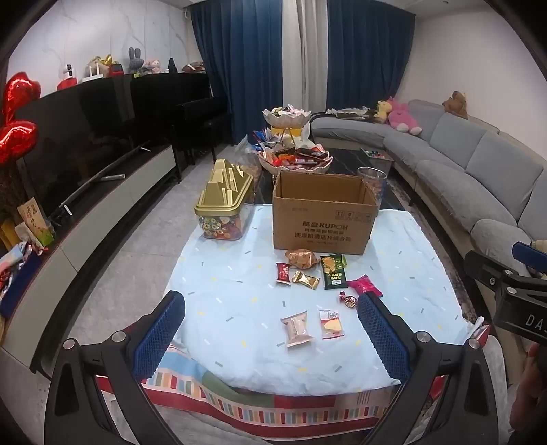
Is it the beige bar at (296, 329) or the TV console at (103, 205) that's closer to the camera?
the beige bar
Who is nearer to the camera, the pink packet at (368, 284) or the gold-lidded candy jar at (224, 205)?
the pink packet
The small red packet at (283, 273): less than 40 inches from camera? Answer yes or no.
yes
